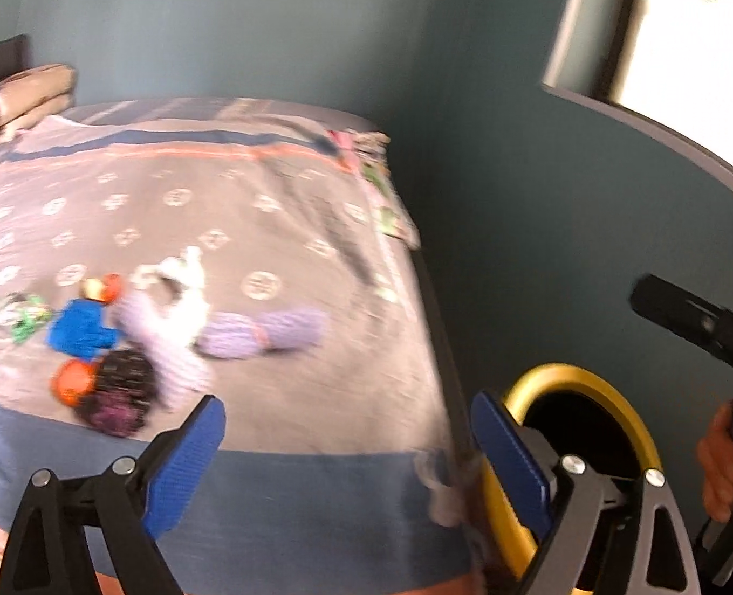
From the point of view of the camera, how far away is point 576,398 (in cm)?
32.6

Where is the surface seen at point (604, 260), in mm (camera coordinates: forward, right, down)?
(517, 460, -74)

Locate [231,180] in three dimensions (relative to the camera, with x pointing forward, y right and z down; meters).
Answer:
(0.547, -0.246, -0.218)

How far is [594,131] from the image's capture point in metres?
0.532

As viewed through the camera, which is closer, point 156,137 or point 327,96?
point 156,137

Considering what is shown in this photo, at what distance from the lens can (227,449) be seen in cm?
23.8

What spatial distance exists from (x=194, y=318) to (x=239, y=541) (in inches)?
8.89

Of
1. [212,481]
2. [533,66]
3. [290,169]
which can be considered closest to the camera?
[212,481]

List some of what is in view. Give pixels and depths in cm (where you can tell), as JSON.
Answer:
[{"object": "teal wall", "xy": [510, 209], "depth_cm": 86.5}, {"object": "green wrapper", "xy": [22, 315]}, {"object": "yellow-rimmed black bin", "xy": [586, 388], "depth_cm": 31.9}, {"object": "dark wrapper", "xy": [119, 391], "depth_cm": 20.5}]

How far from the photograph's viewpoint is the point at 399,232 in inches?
23.84

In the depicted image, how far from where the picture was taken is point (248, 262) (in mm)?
425

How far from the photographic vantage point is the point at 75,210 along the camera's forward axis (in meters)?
0.409

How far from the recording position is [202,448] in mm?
87

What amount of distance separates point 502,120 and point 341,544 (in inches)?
45.36

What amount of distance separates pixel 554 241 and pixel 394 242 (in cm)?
39.8

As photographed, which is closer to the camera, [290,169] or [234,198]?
[234,198]

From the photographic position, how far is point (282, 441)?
0.257 m

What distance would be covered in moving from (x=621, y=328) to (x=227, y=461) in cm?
61.4
